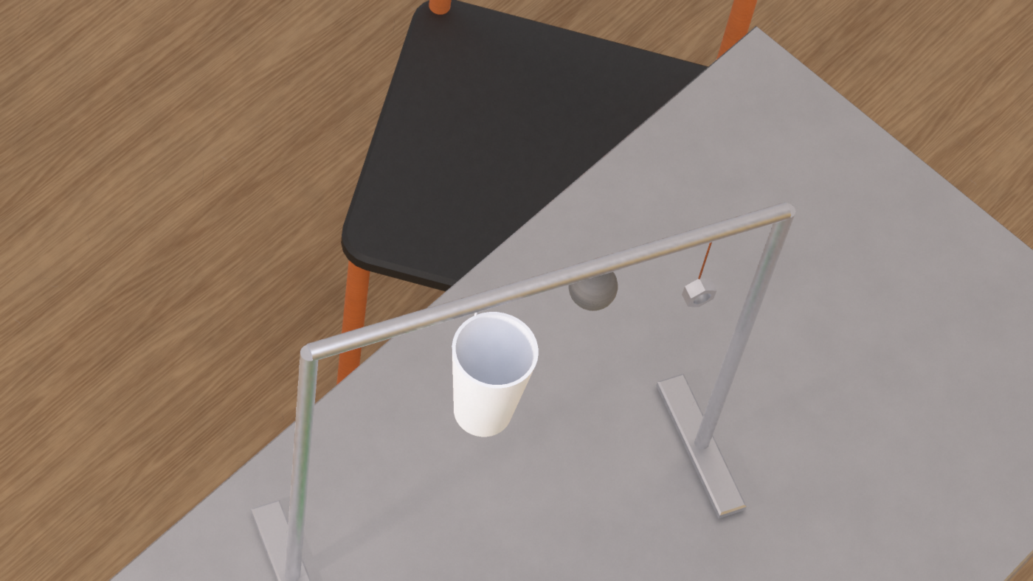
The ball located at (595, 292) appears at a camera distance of two hundred twenty-nine centimetres.
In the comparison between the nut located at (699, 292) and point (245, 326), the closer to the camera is the nut located at (699, 292).
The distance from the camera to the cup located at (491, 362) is two hundred thirty-three centimetres.
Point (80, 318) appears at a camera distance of three hundred seventy-two centimetres.
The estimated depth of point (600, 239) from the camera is two hundred eighty-four centimetres.
